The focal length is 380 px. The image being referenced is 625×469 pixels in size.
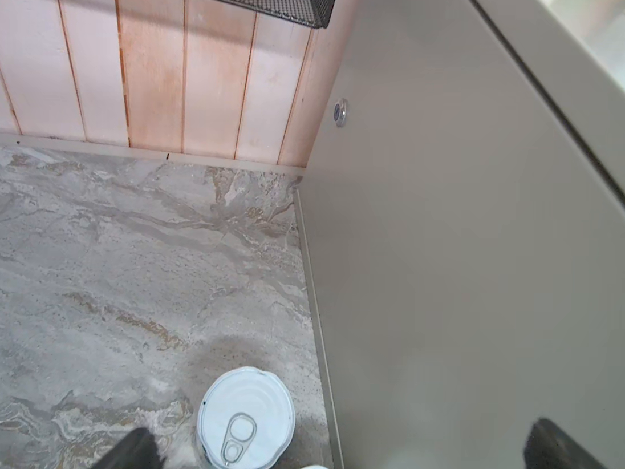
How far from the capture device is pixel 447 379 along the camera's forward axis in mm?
212

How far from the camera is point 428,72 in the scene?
0.762 ft

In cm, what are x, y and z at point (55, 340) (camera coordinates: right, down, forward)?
(-22.8, 8.8, 36.3)

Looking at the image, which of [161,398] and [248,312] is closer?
[161,398]

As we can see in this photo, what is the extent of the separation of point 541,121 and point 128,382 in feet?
1.215

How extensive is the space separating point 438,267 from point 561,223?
8.5 centimetres

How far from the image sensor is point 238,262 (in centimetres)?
45.5

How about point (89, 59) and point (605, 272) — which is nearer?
point (605, 272)

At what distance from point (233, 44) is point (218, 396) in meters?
0.357

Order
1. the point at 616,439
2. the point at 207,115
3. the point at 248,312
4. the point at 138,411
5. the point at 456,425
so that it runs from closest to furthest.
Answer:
the point at 616,439 → the point at 456,425 → the point at 138,411 → the point at 248,312 → the point at 207,115

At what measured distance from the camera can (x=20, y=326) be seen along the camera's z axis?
363 millimetres

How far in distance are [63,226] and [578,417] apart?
467mm

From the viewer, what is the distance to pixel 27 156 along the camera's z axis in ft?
1.519

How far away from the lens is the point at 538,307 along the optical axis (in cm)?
15.2

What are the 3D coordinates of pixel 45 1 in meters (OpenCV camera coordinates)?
(-0.263, -0.217, 0.397)

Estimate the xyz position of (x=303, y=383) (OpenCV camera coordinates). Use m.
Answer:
(-0.008, 0.142, 0.397)

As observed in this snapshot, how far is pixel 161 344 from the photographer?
384mm

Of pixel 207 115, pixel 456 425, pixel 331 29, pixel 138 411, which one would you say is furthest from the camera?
pixel 207 115

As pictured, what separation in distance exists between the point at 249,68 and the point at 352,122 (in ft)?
0.649

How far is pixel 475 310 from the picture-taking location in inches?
7.47

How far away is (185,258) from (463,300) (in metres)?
0.328

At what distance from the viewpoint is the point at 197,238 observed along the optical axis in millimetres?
460

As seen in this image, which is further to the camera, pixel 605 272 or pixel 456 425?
pixel 456 425
